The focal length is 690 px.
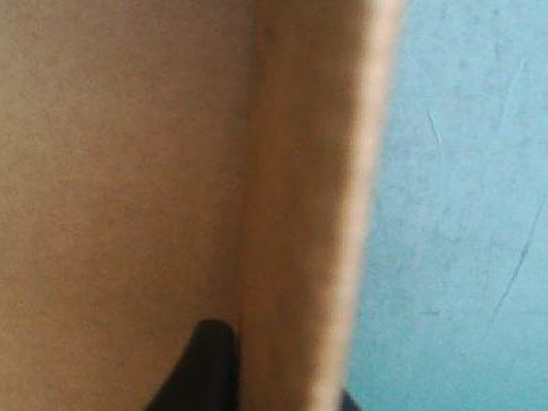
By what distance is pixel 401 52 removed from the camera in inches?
9.22

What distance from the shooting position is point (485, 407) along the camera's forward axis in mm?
248

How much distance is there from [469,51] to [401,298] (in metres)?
0.087

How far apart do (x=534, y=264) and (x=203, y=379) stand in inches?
7.04

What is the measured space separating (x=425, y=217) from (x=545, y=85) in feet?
0.197

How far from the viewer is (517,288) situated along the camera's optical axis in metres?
0.245

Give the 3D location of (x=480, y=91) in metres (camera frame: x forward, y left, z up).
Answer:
(0.238, -0.070, 0.039)

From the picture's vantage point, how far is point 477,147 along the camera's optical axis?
0.785 ft

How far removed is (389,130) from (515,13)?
0.057m

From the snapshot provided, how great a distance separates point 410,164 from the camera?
0.782 ft

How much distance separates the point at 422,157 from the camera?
0.782ft

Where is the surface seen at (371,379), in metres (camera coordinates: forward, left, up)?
(0.245, -0.034, -0.061)

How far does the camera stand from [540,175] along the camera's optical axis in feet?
0.794

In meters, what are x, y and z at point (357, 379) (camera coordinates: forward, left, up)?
(0.244, -0.029, -0.061)

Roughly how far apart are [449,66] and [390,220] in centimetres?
5.6

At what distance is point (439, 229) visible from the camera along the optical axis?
0.791 ft

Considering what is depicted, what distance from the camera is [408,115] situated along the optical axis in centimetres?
23.7

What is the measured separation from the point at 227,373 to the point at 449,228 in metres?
0.157
